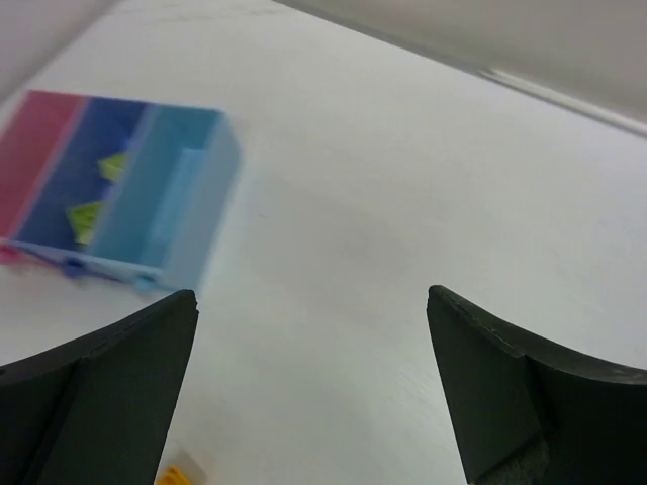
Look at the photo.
Question: How far is the containers at (152, 202) from me, looking through this camera? I need it in cm. A rough figure will do.
Answer: 41

Question: Point (316, 130) — depth? I need it in cm. A rough figure will do.
Answer: 43

Question: Find the difference in distance from the camera, point (404, 23) versus point (516, 211). I need it in cm. A rough figure will do.
Answer: 11

Question: Is point (564, 257) at less than 10 centimeters from the camera? Write 1 for yes and 0 for no.
Answer: 0

